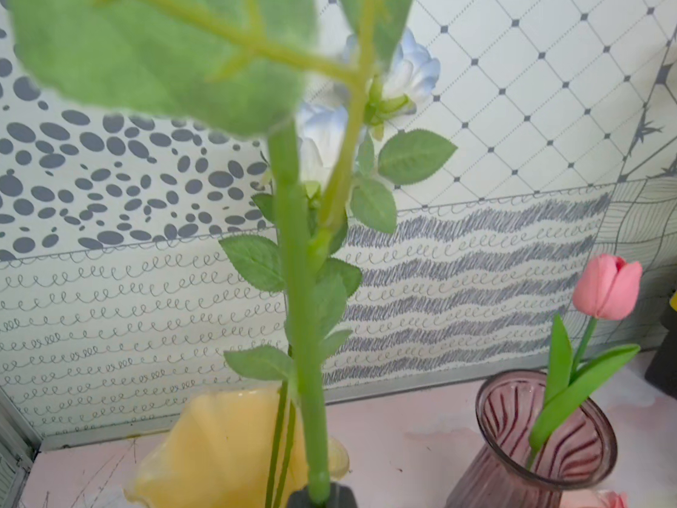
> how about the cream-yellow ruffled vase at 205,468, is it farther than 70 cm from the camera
no
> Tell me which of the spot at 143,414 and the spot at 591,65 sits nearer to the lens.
the spot at 591,65
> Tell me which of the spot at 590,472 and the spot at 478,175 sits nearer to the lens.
the spot at 590,472
